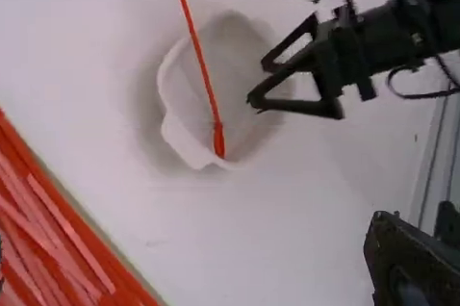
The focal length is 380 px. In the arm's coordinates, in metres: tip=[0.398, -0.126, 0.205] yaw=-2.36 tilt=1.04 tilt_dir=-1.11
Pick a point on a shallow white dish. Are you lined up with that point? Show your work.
Shallow white dish: pixel (166, 105)
Where the gripper would land, going straight down: (36, 277)
Error right in the picture: about 0.086 m
Error up in the picture: about 0.147 m
Picture right, in the arm's axes = (cos(yaw), sin(yaw)) = (cos(-2.36), sin(-2.36)) = (-0.710, -0.704)
Picture up, in the arm's axes = (-sin(yaw), cos(yaw)) = (0.704, -0.710)
Move = error right * picture right + error up * picture up = 0.086 * (-0.710, -0.704) + 0.147 * (0.704, -0.710) = (0.042, -0.165) m
New position = tip + move = (0.398, -0.126) + (0.042, -0.165) = (0.440, -0.291) m
Distance to move = sqrt(0.042^2 + (-0.165)^2) = 0.170 m
Lined up (within 0.02 m)? 0.170 >= 0.02, so no
